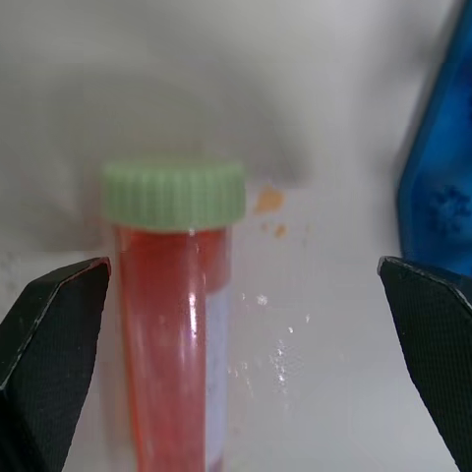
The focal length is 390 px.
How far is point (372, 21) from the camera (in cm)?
10.8
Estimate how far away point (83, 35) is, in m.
0.09
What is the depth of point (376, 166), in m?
0.12
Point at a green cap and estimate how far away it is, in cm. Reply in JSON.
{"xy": [155, 196], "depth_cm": 8.4}
